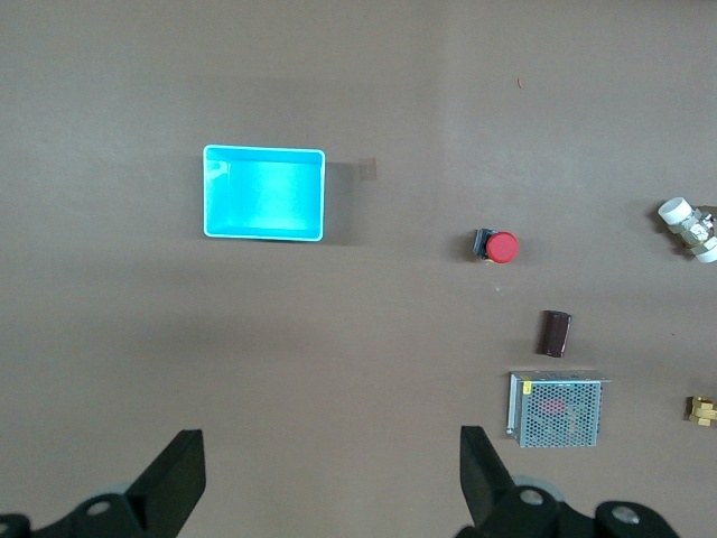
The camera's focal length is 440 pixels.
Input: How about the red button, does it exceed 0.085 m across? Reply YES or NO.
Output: NO
